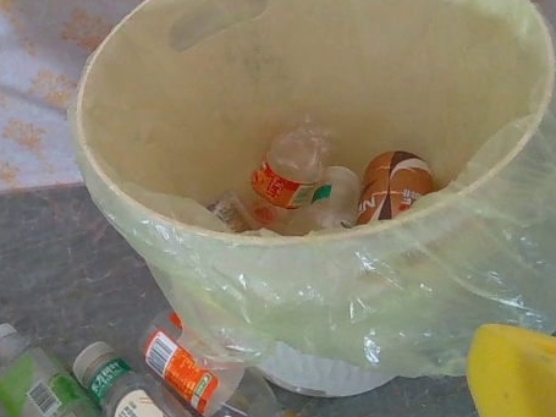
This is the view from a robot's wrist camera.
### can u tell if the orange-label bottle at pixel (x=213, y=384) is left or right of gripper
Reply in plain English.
Horizontally, the orange-label bottle at pixel (x=213, y=384) is offset from the gripper to the left.

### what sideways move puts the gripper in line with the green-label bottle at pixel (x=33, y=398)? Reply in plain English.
To be in line with the green-label bottle at pixel (x=33, y=398), the fingertips should slide 17.3 cm to the left.

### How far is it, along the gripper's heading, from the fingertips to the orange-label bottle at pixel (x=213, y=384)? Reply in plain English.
Looking down the gripper's axis, the fingertips are behind the orange-label bottle at pixel (x=213, y=384) by 21.0 cm.

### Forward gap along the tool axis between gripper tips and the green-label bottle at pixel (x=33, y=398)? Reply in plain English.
The approach-axis offset between the TCP and the green-label bottle at pixel (x=33, y=398) is 21.8 cm.

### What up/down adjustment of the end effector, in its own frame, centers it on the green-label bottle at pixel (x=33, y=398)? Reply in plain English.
For the arm to point straight at the green-label bottle at pixel (x=33, y=398), its up/down shift in the end effector's frame is 29.3 cm down.

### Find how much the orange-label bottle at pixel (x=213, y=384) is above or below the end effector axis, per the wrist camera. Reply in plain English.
In the eye-in-hand camera, the up/down gap between the gripper's aim and the orange-label bottle at pixel (x=213, y=384) is 26.5 cm down.

